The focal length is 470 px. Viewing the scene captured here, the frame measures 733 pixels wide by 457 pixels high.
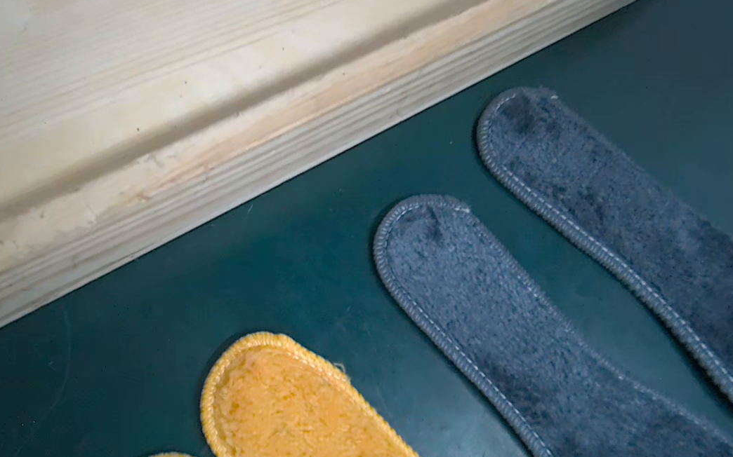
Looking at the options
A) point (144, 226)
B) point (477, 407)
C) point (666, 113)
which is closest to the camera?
point (144, 226)

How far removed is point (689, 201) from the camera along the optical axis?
1.012ft

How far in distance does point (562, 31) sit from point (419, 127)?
105 mm

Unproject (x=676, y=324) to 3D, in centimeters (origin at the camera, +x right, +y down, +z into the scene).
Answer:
(15.1, 4.7, 27.4)

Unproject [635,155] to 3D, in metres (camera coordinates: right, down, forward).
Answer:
(0.147, -0.038, 0.309)

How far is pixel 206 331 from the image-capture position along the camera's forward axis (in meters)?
0.201

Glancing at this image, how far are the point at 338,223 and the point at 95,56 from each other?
146mm

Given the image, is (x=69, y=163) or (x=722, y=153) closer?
(x=69, y=163)

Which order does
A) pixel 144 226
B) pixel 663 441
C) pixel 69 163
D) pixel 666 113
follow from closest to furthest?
pixel 144 226 < pixel 69 163 < pixel 663 441 < pixel 666 113

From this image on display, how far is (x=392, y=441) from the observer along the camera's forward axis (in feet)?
0.685

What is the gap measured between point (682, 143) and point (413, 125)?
163mm

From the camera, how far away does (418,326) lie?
0.235 metres

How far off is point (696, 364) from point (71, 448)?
11.83 inches

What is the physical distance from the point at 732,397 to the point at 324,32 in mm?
268

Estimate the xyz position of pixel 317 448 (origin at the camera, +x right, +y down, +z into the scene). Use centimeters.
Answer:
(-2.2, 8.8, 19.6)

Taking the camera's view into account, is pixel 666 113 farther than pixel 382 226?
Yes

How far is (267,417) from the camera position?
7.62 inches

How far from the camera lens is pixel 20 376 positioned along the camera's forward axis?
17.0cm

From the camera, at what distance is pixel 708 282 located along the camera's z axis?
286 mm

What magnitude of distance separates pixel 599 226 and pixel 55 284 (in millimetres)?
267

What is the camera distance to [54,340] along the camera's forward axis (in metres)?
0.179

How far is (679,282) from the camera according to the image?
281 millimetres

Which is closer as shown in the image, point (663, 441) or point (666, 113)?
point (663, 441)
